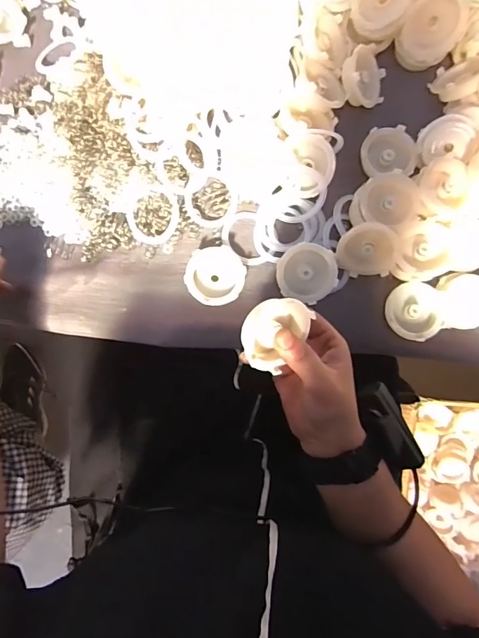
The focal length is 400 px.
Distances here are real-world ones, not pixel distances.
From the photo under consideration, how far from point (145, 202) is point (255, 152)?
0.379 ft

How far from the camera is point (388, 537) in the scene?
0.312 metres

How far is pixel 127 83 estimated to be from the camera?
38.6 centimetres

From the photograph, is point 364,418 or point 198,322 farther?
point 198,322

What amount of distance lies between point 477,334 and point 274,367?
237 millimetres

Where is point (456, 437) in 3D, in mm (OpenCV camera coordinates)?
(421, 233, 811)

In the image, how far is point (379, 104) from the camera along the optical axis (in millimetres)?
422

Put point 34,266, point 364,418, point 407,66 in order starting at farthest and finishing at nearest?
point 407,66 > point 34,266 > point 364,418

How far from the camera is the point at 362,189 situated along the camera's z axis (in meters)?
0.383

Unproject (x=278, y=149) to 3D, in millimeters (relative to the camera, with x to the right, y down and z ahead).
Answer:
(35, -159, 386)

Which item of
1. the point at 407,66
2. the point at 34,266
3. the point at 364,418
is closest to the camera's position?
the point at 364,418

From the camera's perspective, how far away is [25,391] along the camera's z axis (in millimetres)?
944

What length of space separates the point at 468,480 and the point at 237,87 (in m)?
0.791

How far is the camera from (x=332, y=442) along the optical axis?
30.2cm

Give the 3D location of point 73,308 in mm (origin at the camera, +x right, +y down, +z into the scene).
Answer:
(-164, -10, 382)

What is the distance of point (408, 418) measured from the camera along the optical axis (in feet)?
2.263

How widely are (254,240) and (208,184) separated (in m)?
0.073

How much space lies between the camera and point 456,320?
39.5 cm

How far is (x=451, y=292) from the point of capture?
38.8cm

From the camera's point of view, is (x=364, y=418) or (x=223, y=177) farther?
(x=223, y=177)

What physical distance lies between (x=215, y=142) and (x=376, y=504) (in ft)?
1.139

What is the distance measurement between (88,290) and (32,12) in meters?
0.310

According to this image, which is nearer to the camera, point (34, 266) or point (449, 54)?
point (34, 266)
